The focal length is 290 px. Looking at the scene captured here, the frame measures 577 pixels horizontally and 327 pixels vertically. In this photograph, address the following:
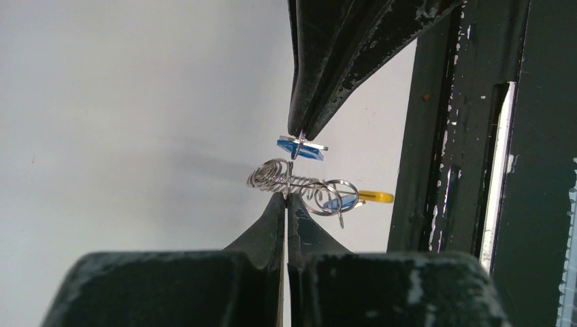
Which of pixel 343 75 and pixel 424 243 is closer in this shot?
pixel 343 75

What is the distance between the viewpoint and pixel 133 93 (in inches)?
16.09

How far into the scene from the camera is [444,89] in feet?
1.042

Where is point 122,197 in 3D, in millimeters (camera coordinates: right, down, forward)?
(-233, 43, 404)

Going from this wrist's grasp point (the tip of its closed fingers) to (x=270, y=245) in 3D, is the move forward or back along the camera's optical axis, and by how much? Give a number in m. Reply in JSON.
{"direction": "back", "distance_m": 0.067}

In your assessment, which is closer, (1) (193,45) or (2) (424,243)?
(2) (424,243)

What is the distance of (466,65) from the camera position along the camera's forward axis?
0.306 metres

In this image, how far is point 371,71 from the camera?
0.312 feet

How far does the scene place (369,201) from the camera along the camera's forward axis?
0.325 metres

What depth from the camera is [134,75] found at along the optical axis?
41.0cm

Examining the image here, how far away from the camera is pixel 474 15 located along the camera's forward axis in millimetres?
307

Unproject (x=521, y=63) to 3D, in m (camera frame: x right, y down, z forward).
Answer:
(0.232, -0.103, 0.292)

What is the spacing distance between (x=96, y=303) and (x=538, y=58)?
15.36 inches

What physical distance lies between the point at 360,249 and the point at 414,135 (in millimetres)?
140

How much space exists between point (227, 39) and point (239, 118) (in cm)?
10.6

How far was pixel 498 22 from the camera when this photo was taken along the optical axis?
0.301m

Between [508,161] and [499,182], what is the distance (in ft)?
0.075

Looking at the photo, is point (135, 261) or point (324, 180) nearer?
point (135, 261)

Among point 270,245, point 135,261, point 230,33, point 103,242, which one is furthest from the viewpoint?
point 103,242

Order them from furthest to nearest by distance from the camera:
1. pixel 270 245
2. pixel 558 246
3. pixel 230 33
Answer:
pixel 230 33
pixel 558 246
pixel 270 245

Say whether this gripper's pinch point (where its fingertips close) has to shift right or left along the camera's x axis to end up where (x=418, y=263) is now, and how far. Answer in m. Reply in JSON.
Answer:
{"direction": "right", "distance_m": 0.016}

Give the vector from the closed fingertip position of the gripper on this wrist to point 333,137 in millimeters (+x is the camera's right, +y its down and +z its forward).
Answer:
(51, -50, 189)

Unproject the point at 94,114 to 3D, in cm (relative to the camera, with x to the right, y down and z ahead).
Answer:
(-28.6, -7.5, 42.3)

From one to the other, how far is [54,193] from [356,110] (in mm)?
451

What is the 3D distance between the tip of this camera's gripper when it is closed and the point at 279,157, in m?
0.205

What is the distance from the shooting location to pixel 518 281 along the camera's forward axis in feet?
0.924

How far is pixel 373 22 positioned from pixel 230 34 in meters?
0.340
